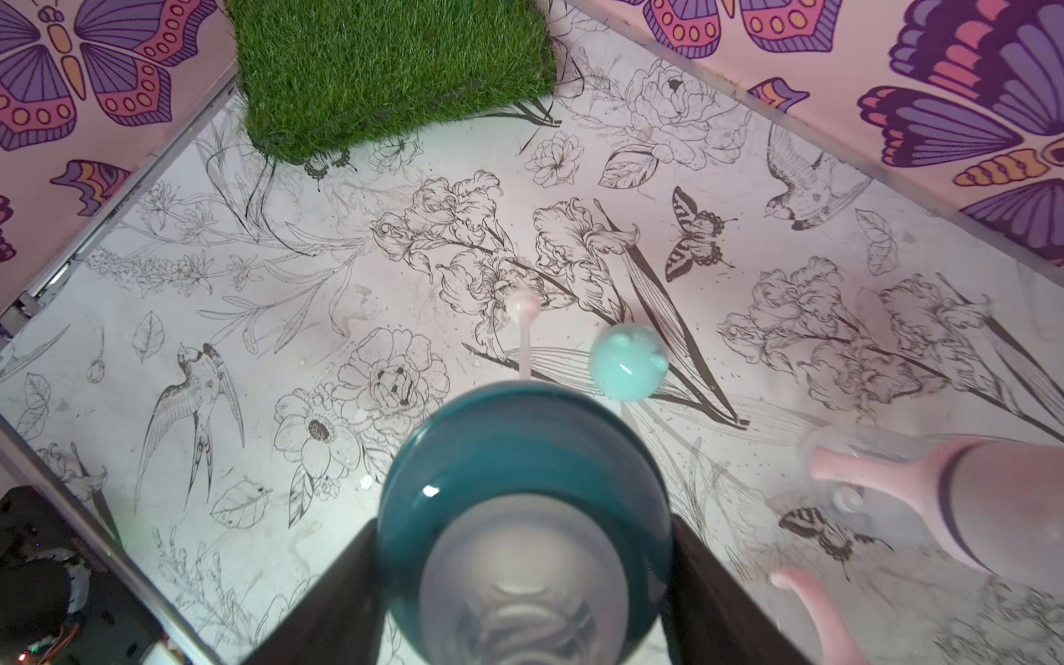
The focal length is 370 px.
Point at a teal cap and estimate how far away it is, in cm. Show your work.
Position in the image: (628, 361)
Endpoints: (590, 373), (667, 351)
Size in pixels = √((667 - 590)² + (373 - 351)²) = 80 px
Real size ≈ 6.7 cm
Distance from the camera = focal length · real size / size in pixels = 370 · 6.7 / 80 = 31.0 cm
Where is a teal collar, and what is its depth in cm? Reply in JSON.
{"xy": [517, 443], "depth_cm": 7.5}
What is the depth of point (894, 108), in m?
0.360
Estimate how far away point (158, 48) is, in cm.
43.3
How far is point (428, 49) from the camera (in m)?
0.386
